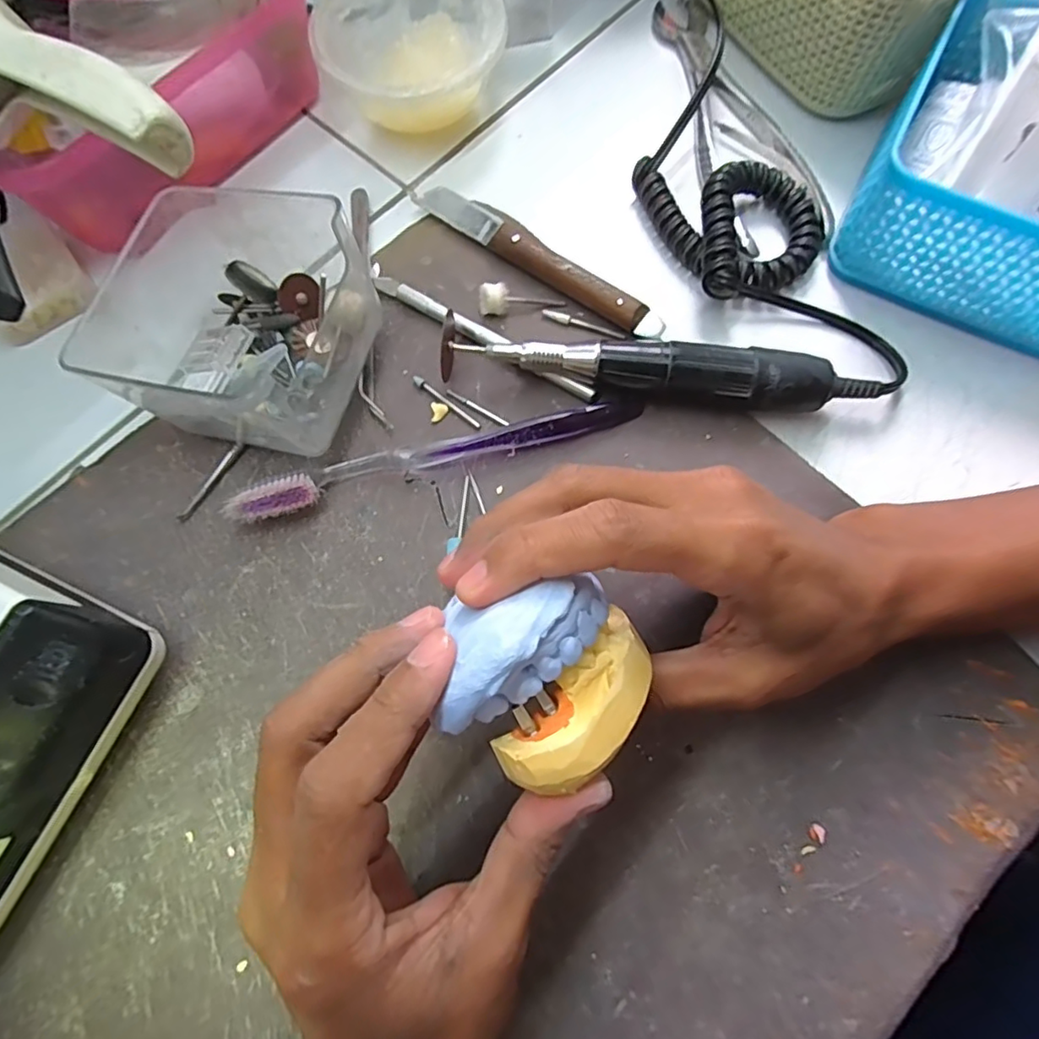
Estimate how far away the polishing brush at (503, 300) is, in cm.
29.8
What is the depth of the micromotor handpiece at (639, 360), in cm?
27.5
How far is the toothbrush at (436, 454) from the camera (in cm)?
26.9
